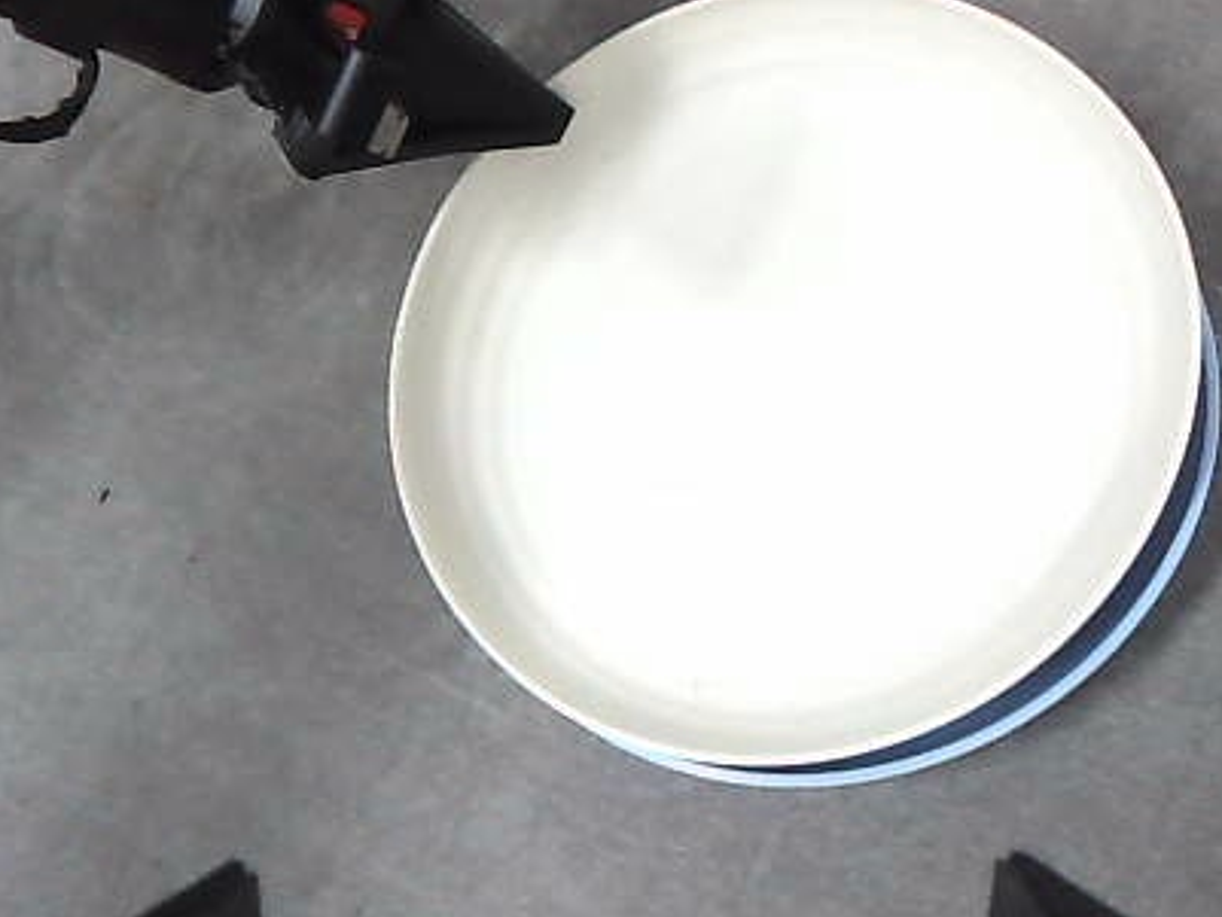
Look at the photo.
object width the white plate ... 21.1 cm
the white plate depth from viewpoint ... 38.1 cm
